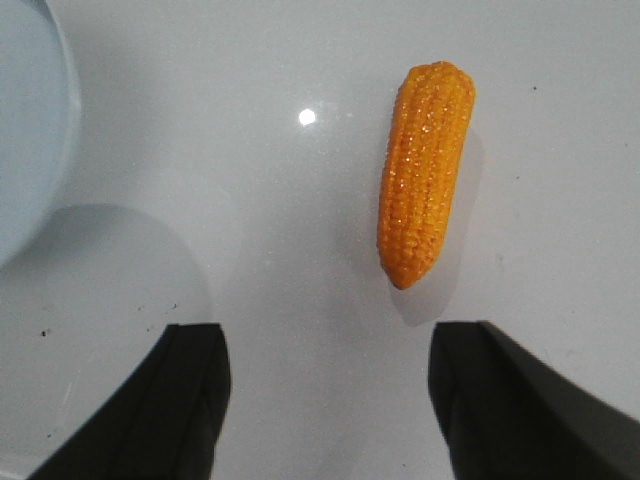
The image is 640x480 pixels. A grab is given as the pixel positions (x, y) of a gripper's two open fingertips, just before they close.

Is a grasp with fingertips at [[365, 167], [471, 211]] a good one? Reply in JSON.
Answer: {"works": true}

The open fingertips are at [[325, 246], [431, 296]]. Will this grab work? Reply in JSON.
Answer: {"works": false, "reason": "slips"}

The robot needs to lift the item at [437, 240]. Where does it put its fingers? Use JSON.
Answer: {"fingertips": [[367, 172], [471, 193]]}

